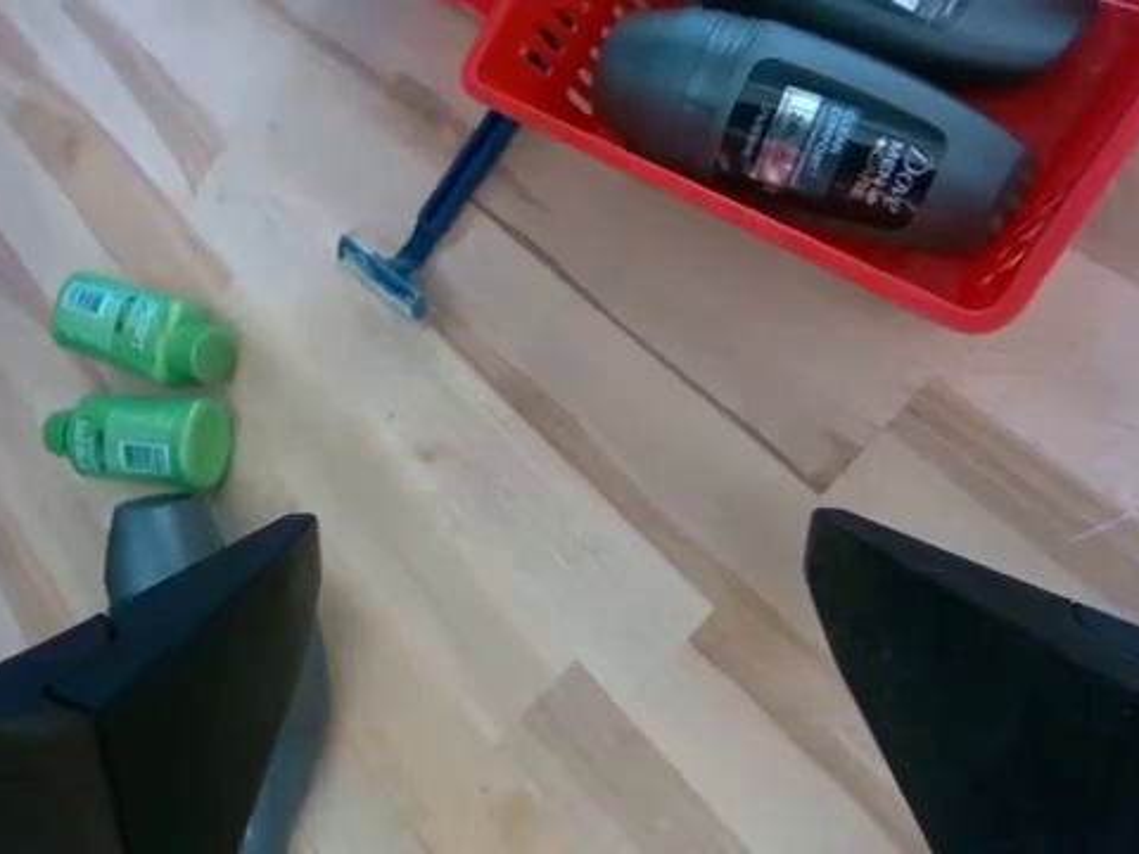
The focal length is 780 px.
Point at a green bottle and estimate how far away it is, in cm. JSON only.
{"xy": [150, 333], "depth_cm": 31.4}
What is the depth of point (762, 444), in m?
0.223
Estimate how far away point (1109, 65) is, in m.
0.189
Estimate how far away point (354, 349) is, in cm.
29.7
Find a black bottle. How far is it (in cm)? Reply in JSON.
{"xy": [753, 105], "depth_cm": 19.1}
